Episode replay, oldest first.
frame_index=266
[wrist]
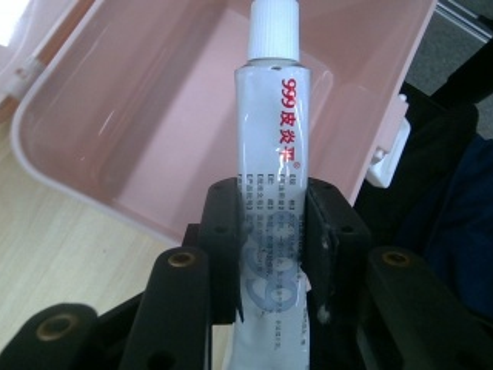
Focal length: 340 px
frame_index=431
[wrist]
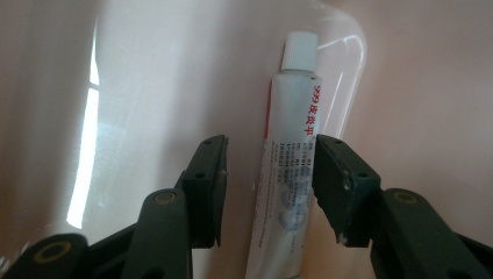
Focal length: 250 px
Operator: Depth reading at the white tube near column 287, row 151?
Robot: 11.1 cm.
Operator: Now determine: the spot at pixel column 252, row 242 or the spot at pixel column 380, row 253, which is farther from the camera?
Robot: The spot at pixel column 252, row 242.
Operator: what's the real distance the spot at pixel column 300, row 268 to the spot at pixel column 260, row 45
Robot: 11.3 cm.
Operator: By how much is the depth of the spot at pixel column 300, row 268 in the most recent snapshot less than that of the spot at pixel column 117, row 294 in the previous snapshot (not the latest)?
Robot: 12.5 cm.
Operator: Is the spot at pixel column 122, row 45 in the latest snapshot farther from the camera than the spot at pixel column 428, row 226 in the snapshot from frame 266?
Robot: Nope.
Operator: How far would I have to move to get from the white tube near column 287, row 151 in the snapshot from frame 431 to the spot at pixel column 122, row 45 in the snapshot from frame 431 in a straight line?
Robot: 8.0 cm.
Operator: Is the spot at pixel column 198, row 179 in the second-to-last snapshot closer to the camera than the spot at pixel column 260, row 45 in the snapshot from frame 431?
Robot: Nope.
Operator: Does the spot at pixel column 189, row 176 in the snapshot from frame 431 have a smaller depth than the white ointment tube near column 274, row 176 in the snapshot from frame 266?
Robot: Yep.
